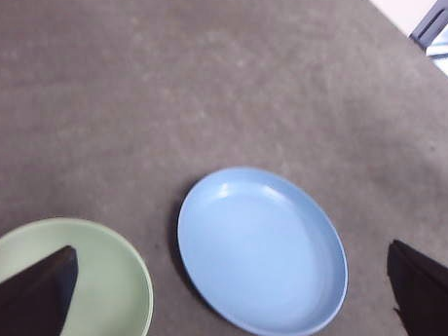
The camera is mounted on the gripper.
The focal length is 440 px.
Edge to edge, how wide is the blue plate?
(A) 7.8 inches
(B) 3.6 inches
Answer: A
